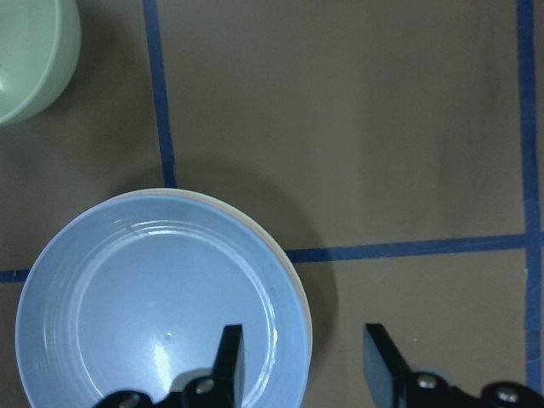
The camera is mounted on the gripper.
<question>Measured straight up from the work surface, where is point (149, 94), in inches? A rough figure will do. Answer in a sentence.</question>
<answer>Measured up from the work surface, point (149, 94) is at 0 inches.</answer>
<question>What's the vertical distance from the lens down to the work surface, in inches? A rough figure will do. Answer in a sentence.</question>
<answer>The lens's height over the work surface is 12 inches.</answer>
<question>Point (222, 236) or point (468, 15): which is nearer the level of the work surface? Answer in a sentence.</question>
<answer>The one that's lower is point (468, 15).</answer>
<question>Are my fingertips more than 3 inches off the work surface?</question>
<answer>Yes.</answer>
